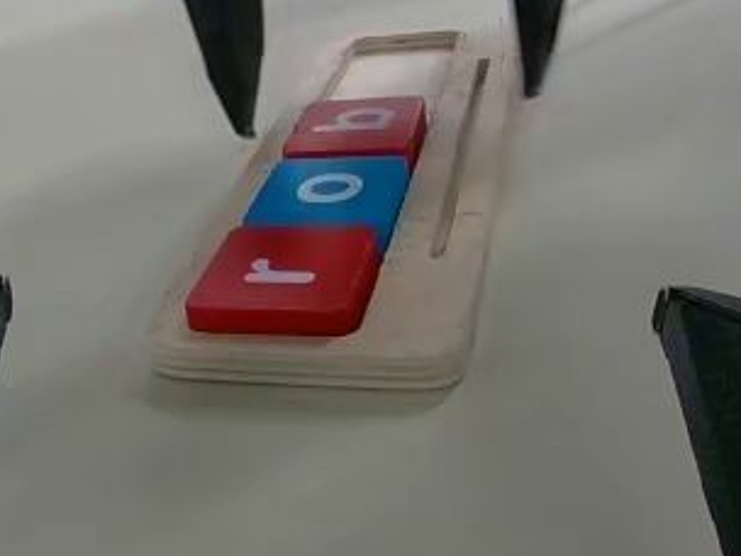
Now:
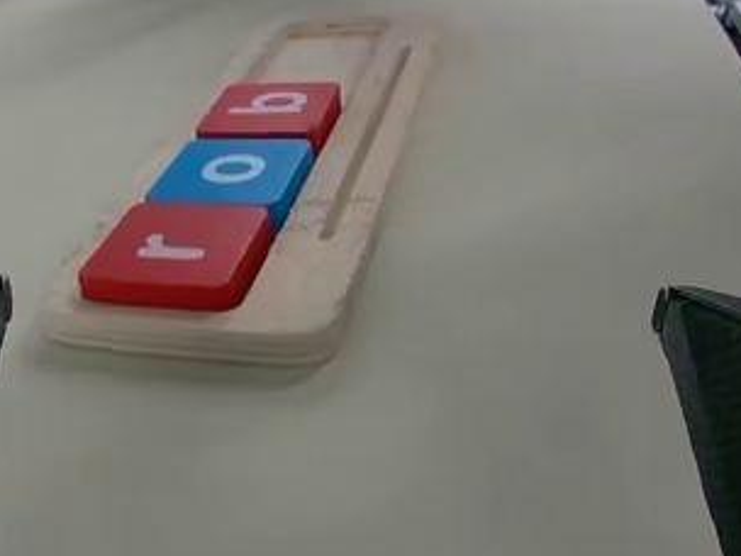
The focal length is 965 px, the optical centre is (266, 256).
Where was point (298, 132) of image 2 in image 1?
[391, 149]
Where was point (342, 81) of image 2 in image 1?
[426, 95]
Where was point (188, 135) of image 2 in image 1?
[275, 156]
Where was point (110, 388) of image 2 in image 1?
[227, 422]
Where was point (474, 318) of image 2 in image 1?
[604, 334]
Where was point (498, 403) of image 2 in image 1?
[648, 423]
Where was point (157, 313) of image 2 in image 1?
[270, 341]
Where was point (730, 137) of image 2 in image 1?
out of view
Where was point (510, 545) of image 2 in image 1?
out of view
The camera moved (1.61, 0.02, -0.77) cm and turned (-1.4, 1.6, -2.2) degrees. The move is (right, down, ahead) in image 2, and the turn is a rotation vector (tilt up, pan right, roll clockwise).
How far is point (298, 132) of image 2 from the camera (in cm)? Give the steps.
Match in image 1: (391, 149)
Lens distortion: small
Corrected for the turn = (391, 149) rotated by (1.4, -1.6, 2.2) degrees = (368, 130)
Disparity in x = 368 - 298 = 70 px
Pixels from centre = 368 - 266 = 102 px
Depth = (focal length * move right - pixels from centre * move ahead) / disparity = (965 * 1.61 - 102 * (-0.77)) / 70 = (1553.65 - (-78.54)) / 70 = 1632.19 / 70 = 23.3 cm
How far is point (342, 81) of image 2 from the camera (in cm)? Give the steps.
Match in image 1: (426, 95)
Lens distortion: small
Corrected for the turn = (426, 95) rotated by (1.4, -1.6, 2.2) degrees = (406, 77)
Disparity in x = 406 - 342 = 64 px
Pixels from centre = 406 - 266 = 140 px
Depth = (focal length * move right - pixels from centre * move ahead) / disparity = (965 * 1.61 - 140 * (-0.77)) / 64 = (1553.65 - (-107.8)) / 64 = 1661.45 / 64 = 26.0 cm
